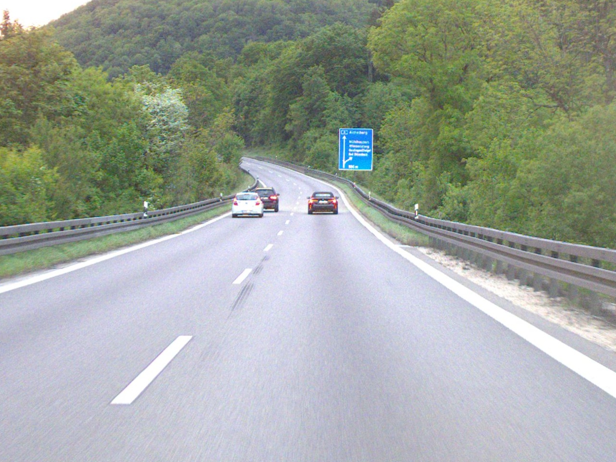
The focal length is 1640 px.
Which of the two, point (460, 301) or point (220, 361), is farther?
point (460, 301)

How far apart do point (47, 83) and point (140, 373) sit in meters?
60.3

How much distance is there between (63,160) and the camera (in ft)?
182

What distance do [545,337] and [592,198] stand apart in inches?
1732

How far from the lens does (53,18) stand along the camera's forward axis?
75385mm

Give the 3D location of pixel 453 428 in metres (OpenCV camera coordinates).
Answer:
(0.99, 1.34, 11.23)

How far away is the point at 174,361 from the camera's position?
51.1ft

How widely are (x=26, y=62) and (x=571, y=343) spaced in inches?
2262

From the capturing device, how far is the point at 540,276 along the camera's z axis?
31051mm

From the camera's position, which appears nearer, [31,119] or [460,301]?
[460,301]

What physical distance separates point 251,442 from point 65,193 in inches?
2007

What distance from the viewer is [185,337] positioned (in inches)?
717

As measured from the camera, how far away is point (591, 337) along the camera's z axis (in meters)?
18.7

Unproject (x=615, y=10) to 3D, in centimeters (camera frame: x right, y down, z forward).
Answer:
(1451, -1034, 7739)

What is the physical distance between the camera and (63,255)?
123 ft

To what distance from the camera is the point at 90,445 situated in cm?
1031

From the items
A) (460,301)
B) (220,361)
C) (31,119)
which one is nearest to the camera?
(220,361)

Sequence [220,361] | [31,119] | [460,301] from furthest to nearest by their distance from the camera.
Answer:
[31,119] > [460,301] > [220,361]

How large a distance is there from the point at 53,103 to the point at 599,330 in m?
59.7

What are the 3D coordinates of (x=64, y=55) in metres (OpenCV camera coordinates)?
(-10.90, -7.77, 73.62)

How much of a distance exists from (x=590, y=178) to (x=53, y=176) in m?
22.0

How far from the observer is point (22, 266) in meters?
31.8
